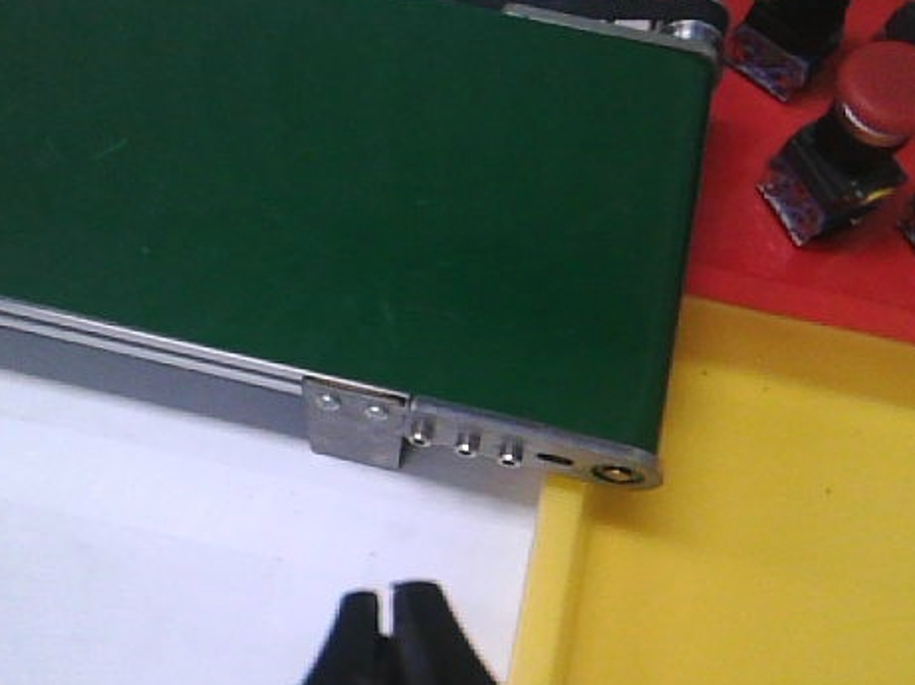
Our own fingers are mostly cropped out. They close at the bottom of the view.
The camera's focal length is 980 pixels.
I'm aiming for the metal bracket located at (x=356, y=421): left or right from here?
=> left
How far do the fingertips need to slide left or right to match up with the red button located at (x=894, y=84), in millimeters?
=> 165 millimeters to the right
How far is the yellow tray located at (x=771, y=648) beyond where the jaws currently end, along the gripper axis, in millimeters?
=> roughly 187 millimeters
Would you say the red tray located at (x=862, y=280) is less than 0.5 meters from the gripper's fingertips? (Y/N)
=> Y
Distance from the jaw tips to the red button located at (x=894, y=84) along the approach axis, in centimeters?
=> roughly 24.6 centimeters
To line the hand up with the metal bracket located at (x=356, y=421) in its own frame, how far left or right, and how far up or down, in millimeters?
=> 13 millimeters to the left / 46 millimeters down
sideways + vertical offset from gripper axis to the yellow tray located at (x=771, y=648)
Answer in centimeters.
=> 12.8 centimeters to the right / 12.6 centimeters down
